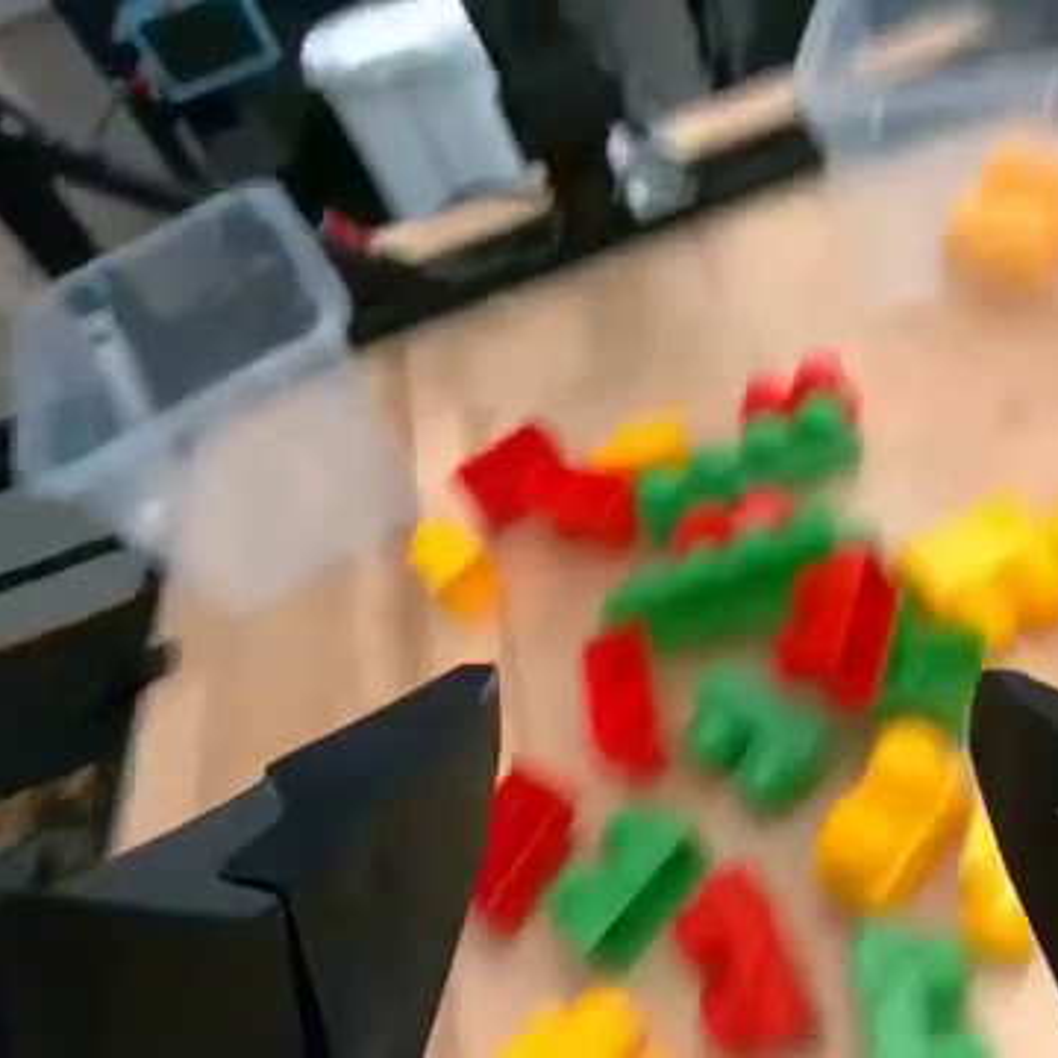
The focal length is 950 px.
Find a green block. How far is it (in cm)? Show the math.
Location: (753, 733)
Edge pixels: (701, 694), (814, 783)
Size in the image = sqrt((814 - 701)^2 + (783 - 694)^2) = 144 px
Actual size ≈ 6.1 cm
Distance from the camera = focal length * actual size / size in the image = 950 * 6.1 / 144 = 40.2 cm
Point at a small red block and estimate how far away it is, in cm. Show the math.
Location: (530, 818)
Edge pixels: (509, 932), (542, 780)
Size in the image = sqrt((542 - 509)^2 + (932 - 780)^2) = 156 px
Actual size ≈ 6.2 cm
Distance from the camera = focal length * actual size / size in the image = 950 * 6.2 / 156 = 37.8 cm
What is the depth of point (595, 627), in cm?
50.5
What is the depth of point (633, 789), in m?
0.433
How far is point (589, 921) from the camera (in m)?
0.368
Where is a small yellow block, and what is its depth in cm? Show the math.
Location: (642, 445)
Edge pixels: (595, 450), (685, 437)
Size in the image = sqrt((685 - 595)^2 + (450 - 437)^2) = 91 px
Actual size ≈ 5.5 cm
Distance from the camera = focal length * actual size / size in the image = 950 * 5.5 / 91 = 57.4 cm
